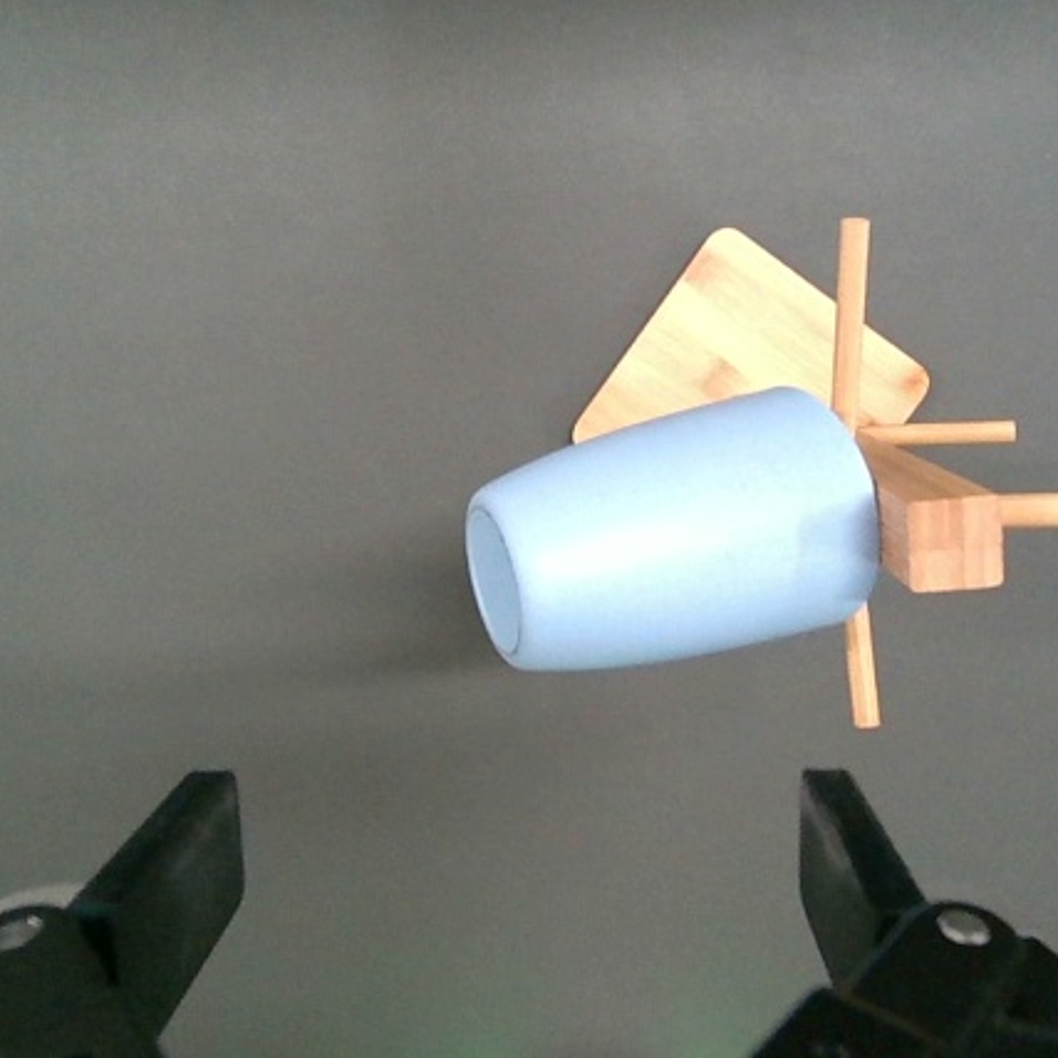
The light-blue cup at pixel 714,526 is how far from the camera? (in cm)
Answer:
~26.6 cm
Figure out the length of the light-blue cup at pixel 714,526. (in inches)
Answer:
~4.8 in
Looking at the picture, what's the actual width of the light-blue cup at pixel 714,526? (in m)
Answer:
~0.069 m
